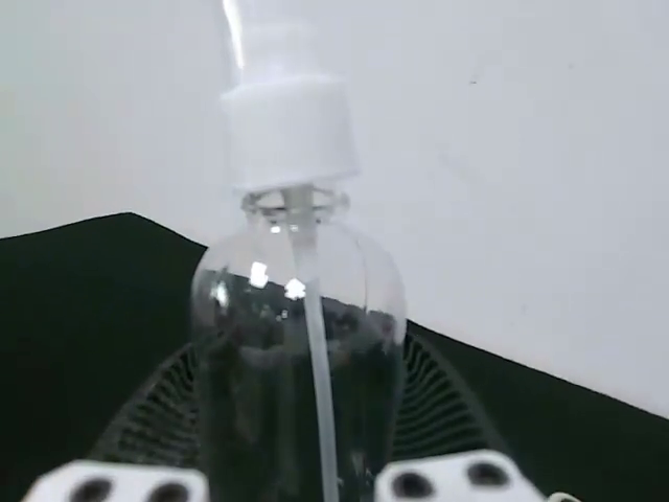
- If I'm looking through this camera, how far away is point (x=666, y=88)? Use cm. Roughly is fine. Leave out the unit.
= 23
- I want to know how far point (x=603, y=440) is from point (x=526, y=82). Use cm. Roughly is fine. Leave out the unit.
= 19
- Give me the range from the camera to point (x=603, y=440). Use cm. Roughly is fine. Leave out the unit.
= 22
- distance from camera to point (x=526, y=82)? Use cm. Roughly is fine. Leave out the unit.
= 26
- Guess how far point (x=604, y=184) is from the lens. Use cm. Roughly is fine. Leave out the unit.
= 25
